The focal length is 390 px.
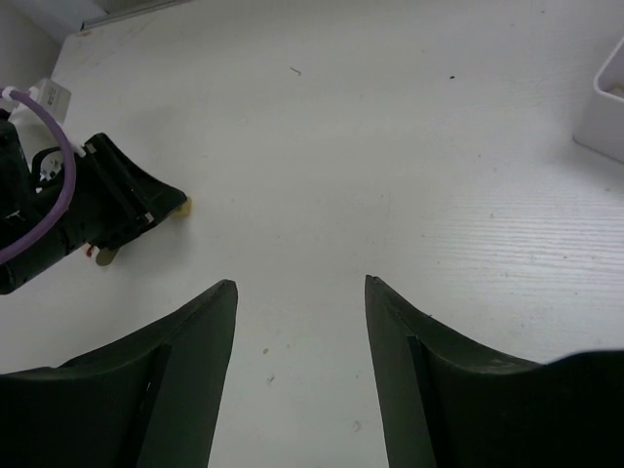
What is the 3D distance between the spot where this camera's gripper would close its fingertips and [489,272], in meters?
0.228

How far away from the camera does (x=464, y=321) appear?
31.6cm

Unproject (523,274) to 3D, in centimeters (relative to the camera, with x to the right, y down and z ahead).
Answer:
(16.9, 3.0, 31.0)

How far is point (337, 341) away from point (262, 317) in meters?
0.082

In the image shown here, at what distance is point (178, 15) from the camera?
0.593 metres

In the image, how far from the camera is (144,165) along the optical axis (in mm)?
518

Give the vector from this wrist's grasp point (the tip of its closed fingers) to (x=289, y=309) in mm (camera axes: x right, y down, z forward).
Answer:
(-19, 52, 228)

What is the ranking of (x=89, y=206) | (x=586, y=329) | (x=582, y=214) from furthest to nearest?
(x=89, y=206), (x=582, y=214), (x=586, y=329)

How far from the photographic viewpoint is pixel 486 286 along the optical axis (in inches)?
12.49

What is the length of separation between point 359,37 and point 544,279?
12.88 inches

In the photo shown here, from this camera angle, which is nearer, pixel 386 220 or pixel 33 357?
pixel 386 220

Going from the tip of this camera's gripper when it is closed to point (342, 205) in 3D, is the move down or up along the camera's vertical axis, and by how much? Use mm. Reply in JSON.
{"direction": "up", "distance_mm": 51}

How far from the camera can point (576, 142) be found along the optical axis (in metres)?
0.323

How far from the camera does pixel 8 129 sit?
251 mm

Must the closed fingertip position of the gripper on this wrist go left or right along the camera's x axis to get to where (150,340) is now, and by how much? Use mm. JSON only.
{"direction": "left", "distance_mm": 32}

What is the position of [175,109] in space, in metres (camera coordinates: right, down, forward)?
(-0.191, -0.175, 0.527)

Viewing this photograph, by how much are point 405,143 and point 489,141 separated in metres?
0.078

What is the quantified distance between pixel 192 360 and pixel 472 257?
0.285 m

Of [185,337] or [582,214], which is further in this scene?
[582,214]

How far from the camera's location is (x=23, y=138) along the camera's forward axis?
0.309 m

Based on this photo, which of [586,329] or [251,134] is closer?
[586,329]

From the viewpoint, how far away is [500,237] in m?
0.324

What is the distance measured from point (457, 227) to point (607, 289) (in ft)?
0.387

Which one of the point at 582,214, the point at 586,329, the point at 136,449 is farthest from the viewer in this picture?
the point at 582,214

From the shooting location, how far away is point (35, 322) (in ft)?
1.668

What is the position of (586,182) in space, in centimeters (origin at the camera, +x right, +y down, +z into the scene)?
(22.3, -4.4, 31.1)

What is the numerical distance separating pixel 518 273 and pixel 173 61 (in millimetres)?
533
